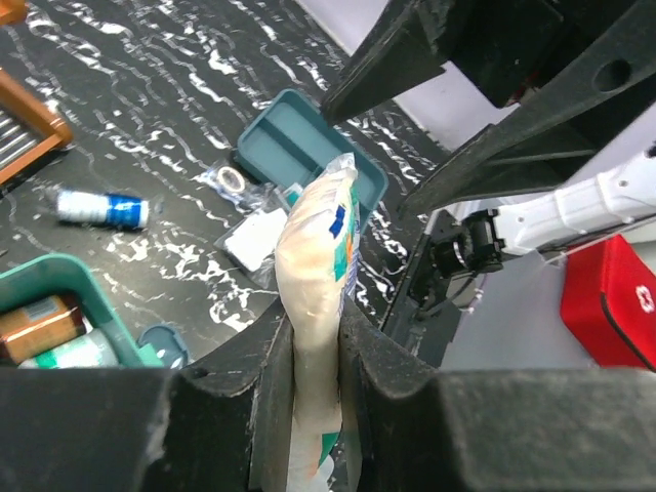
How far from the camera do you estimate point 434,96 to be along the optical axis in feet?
2.52

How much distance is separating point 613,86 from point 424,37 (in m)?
0.08

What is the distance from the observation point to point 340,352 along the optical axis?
0.366 feet

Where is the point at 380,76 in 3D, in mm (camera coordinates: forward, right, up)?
(172, 26, 74)

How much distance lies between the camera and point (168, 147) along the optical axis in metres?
0.49

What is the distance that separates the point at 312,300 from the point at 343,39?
0.75 metres

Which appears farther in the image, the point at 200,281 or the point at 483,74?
the point at 200,281

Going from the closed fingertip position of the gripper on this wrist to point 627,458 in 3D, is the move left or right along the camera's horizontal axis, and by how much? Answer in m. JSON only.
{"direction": "right", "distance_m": 0.025}

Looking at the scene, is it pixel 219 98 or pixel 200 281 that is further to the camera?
pixel 219 98

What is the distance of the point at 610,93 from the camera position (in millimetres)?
120

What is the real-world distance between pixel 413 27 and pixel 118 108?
1.409 ft

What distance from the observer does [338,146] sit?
2.104 feet

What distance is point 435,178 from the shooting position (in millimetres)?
147

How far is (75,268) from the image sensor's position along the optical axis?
0.31 m

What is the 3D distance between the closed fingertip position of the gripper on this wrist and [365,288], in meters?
0.45

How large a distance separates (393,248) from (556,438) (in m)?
0.62

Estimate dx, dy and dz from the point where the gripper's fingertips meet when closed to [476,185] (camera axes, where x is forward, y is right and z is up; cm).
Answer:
(1.6, 6.6, 4.5)

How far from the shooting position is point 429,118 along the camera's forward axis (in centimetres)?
80.8

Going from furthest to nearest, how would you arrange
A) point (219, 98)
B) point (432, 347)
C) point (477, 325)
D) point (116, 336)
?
point (477, 325), point (432, 347), point (219, 98), point (116, 336)

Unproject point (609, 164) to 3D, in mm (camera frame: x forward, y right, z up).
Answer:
(717, 521, 152)

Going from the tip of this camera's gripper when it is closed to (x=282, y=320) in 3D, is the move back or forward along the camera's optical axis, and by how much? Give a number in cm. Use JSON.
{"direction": "back", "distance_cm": 3.8}

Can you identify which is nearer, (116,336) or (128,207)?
(116,336)

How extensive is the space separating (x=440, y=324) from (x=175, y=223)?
0.43 meters

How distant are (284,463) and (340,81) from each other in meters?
0.14

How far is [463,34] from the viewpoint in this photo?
0.609 ft

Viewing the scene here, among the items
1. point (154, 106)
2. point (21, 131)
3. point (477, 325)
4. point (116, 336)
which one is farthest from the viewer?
point (477, 325)

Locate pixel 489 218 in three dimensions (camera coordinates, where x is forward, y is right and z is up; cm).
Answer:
(56.3, 23.7, 4.2)
